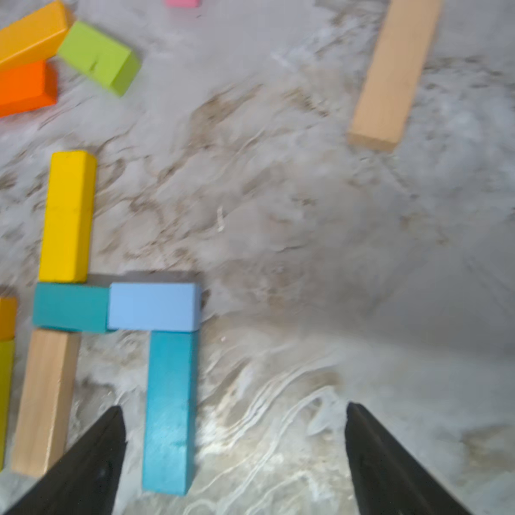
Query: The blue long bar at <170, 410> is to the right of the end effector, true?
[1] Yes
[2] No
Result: [2] No
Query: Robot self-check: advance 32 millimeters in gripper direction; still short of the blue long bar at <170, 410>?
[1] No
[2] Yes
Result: [2] Yes
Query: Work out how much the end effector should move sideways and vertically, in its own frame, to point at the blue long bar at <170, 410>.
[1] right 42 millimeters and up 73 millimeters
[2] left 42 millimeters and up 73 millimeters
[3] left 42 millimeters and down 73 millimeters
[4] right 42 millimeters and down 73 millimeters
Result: [3] left 42 millimeters and down 73 millimeters
